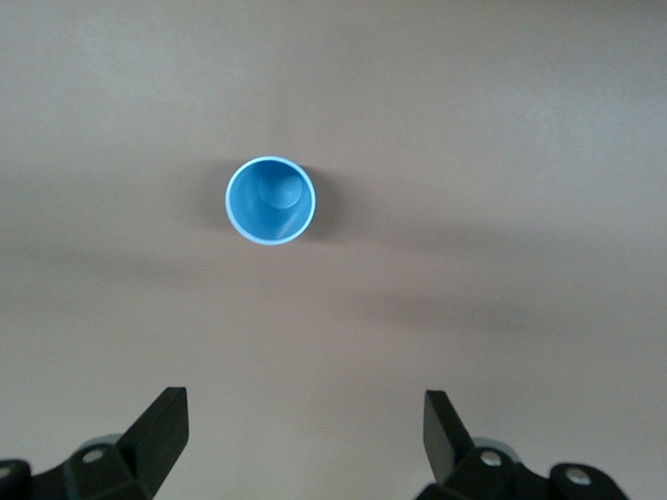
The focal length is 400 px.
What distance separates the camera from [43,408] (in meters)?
0.54

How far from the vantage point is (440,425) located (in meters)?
0.12

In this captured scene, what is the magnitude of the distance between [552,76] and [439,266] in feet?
0.79

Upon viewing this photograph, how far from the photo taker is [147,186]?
457 millimetres

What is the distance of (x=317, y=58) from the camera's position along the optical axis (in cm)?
42.3

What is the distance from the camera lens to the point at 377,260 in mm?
486

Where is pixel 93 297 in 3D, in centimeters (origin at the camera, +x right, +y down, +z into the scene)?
(-29.9, 5.6, 49.3)

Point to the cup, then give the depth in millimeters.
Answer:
(271, 201), 463 millimeters

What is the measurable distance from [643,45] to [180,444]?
1.817 feet

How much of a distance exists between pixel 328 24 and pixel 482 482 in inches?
17.02

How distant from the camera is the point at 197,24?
411mm

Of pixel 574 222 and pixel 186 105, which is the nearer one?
pixel 186 105

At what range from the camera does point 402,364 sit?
1.726 ft

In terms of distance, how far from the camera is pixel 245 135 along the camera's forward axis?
1.456 ft

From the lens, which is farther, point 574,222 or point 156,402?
point 574,222

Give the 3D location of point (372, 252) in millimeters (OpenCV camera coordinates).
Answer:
(43, 1, 483)

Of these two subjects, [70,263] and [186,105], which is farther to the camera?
[70,263]

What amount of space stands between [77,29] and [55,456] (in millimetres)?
551
